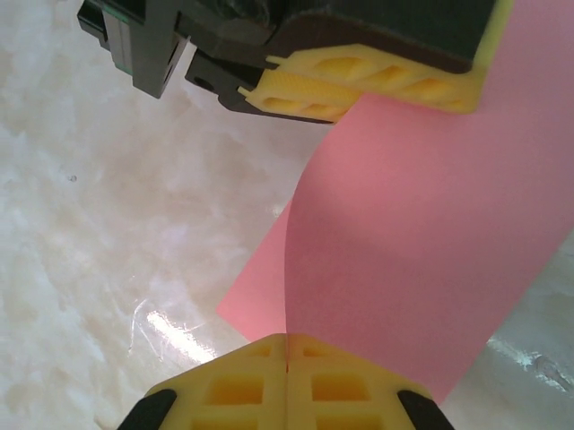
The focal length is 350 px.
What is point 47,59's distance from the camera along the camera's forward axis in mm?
195

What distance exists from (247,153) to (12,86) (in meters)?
0.150

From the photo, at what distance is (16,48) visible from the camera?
201 mm

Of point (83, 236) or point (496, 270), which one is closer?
point (496, 270)

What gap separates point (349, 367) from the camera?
0.234ft

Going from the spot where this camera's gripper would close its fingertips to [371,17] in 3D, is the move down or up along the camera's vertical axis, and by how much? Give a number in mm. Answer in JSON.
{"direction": "up", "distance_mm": 68}

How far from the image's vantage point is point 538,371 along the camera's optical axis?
0.425 ft

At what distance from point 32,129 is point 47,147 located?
1.6cm

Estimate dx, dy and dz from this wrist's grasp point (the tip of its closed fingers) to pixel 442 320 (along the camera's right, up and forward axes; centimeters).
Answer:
(5.8, -0.3, 4.0)

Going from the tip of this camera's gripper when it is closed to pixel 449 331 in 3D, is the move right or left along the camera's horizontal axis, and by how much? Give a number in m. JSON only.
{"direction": "right", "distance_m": 0.061}

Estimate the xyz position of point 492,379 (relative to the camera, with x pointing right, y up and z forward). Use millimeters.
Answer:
(78, -61, 132)

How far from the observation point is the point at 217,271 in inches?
6.34

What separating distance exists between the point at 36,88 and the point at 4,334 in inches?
5.30

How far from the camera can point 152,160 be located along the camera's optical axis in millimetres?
174

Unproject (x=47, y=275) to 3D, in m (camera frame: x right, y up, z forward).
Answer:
(-0.124, -0.029, 0.181)

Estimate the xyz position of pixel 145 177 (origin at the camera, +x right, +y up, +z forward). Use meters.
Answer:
(-0.070, 0.020, 0.174)

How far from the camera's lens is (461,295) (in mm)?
132

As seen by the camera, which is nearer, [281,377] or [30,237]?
[281,377]

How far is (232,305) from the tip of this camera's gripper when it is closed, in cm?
7.0

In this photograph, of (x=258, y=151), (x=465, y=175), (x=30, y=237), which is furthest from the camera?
(x=30, y=237)

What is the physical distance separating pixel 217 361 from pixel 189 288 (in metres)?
0.094

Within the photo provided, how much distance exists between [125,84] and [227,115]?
61 mm

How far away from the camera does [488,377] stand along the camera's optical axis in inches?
5.22

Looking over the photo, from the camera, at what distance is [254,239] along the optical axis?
0.520 ft

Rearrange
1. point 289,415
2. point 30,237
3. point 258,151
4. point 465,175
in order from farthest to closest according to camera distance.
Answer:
point 30,237 > point 258,151 > point 465,175 > point 289,415

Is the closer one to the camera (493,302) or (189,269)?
(493,302)
